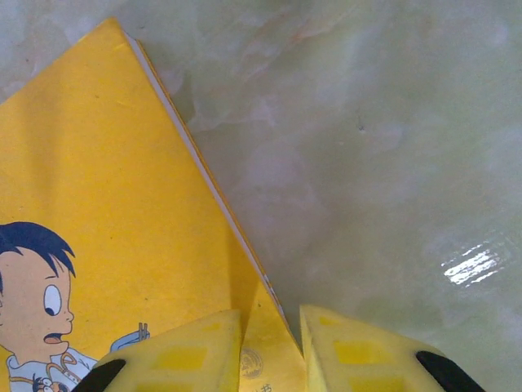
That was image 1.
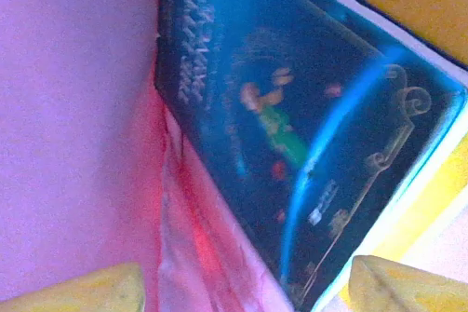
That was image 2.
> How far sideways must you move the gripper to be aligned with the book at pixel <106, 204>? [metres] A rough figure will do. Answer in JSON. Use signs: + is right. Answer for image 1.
{"right_m": -0.05}
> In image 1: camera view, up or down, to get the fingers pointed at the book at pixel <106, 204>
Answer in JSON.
{"result": "up"}
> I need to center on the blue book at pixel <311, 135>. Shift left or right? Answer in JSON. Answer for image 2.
{"result": "right"}
